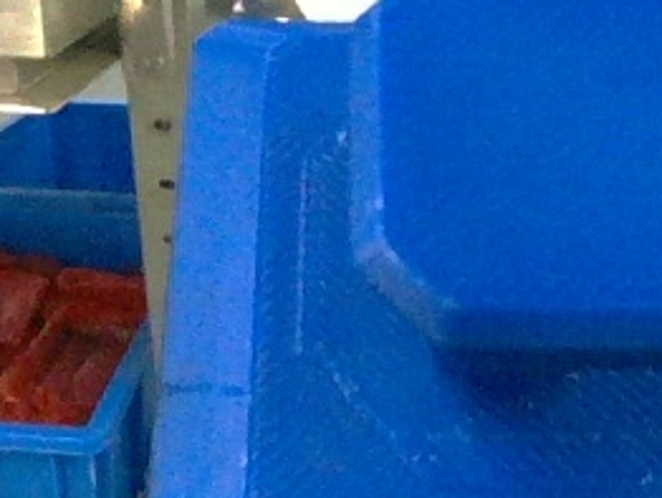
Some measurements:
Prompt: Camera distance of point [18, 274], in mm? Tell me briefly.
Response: About 1191 millimeters from the camera.

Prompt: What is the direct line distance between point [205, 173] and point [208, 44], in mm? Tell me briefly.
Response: ~11 millimeters

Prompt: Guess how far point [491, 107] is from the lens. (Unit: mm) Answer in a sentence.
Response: I'd say 62 millimeters.

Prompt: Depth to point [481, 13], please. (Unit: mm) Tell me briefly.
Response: Looks like 66 millimeters.

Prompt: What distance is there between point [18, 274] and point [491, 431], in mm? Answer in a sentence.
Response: The distance is about 1187 millimeters.

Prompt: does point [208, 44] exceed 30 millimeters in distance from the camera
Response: yes

